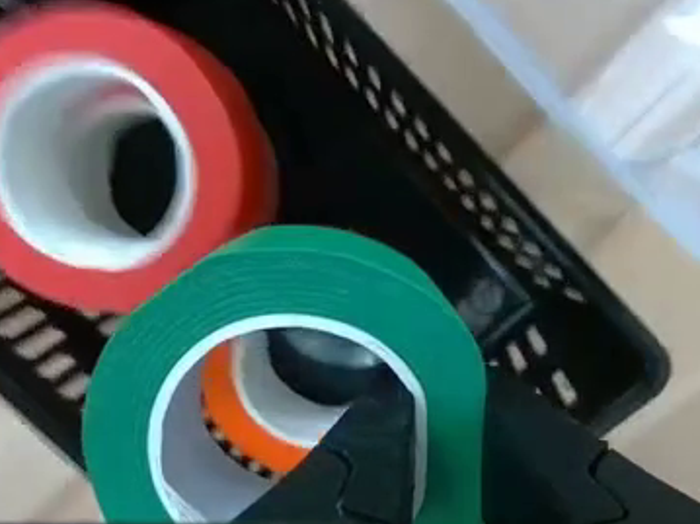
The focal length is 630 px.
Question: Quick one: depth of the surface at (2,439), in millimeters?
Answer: 214 mm

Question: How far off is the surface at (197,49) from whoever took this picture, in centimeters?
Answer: 13.3 cm

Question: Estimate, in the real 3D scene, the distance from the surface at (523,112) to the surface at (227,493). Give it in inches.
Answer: 4.8 in

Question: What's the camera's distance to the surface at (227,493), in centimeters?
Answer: 10.4 cm

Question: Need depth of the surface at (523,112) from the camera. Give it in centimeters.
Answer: 16.7 cm

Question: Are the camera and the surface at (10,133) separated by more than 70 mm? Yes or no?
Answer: yes

